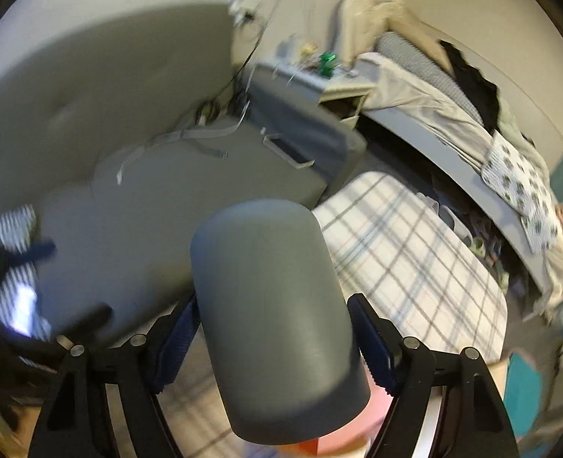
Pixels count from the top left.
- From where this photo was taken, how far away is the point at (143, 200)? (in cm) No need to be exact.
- 49cm or so.
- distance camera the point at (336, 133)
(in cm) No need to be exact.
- About 59cm from the camera.
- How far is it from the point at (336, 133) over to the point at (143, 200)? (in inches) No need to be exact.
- That's roughly 21in.
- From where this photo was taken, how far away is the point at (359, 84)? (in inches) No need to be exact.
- I'd estimate 35in.
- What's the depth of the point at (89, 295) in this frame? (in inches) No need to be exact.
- 13in or so.
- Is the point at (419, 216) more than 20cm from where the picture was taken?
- yes
